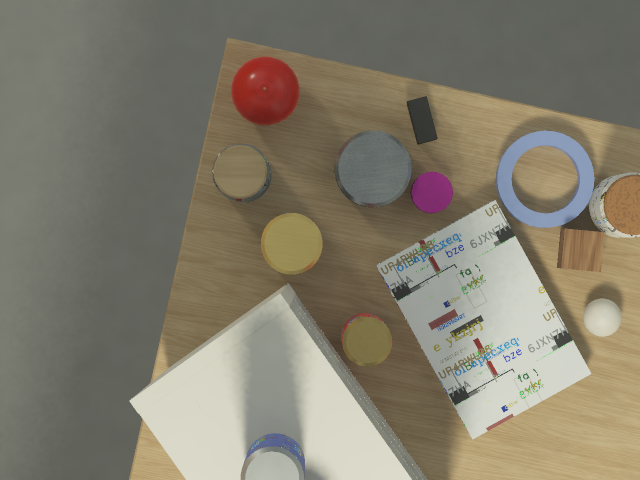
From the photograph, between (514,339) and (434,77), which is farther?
(434,77)

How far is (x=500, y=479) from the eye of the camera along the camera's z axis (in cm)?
247.2

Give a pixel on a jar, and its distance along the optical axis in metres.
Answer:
(241, 173), 2.352 metres

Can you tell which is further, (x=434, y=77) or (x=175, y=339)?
(x=434, y=77)

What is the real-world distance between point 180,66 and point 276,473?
65.23 inches

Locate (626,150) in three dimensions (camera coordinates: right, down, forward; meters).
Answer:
(0.343, -0.100, 2.472)

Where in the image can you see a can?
(366, 339)

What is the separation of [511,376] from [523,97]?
105.3 cm

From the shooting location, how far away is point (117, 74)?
3416mm

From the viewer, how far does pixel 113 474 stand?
134.47 inches

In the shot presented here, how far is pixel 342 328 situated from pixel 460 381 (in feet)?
0.480

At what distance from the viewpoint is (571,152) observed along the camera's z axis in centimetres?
244.8

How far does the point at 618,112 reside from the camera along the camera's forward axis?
134.49 inches

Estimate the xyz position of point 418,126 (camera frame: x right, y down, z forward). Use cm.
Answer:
(10.9, -12.6, 244.1)

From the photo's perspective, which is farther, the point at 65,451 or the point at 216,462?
the point at 65,451

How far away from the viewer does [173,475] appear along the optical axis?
2472 mm

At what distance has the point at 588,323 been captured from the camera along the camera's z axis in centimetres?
243.9

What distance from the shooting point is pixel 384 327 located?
7.673 feet

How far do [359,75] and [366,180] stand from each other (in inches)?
4.88
